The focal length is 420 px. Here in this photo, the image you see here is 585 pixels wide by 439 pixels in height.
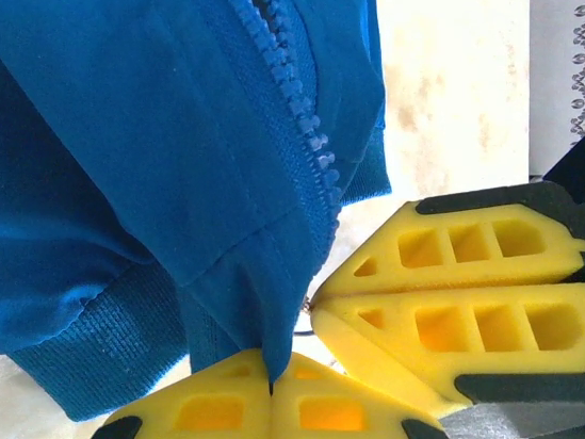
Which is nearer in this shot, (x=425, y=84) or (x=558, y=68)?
(x=425, y=84)

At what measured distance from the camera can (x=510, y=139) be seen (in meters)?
0.546

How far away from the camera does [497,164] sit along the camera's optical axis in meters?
0.515

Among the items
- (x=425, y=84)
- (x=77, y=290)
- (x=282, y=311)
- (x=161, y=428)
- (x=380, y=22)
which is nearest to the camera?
(x=161, y=428)

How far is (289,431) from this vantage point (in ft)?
0.202

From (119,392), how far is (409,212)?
0.116 meters

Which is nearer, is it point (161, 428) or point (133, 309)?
point (161, 428)

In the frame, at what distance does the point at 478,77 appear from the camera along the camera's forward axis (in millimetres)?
451

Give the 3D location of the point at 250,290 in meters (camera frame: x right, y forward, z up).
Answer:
(-0.009, 0.087, -0.015)

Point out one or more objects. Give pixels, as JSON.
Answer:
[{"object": "zipper teeth", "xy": [296, 101]}]

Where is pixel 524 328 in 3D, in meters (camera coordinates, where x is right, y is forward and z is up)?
(0.052, 0.096, -0.024)

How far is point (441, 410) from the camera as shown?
9.5 cm

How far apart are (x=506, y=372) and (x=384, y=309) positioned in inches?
1.11

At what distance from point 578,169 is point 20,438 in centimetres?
21.7

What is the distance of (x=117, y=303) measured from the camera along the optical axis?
13.8 centimetres

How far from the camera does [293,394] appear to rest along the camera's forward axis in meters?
0.072

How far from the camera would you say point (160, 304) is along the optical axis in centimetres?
14.5

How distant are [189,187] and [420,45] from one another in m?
0.324
